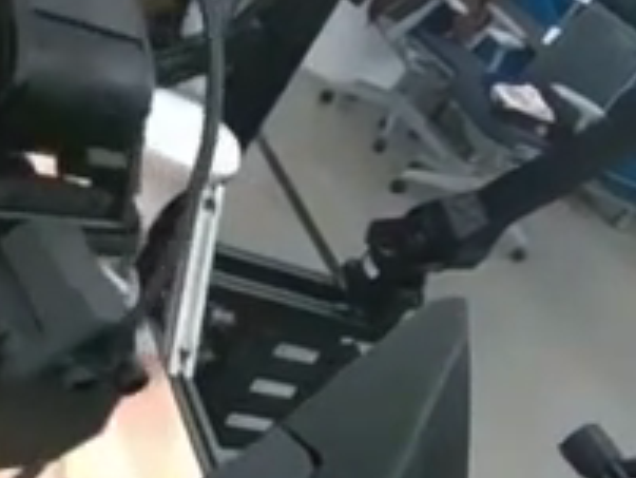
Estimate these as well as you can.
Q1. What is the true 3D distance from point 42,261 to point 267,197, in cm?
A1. 317.0 cm.

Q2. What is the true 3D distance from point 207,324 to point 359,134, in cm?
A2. 371.5 cm.

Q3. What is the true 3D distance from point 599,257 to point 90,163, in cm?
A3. 499.7 cm.

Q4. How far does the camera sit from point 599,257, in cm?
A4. 516.9 cm.

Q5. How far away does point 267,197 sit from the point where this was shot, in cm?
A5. 355.3 cm.

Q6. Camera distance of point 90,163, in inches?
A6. 16.5 in.

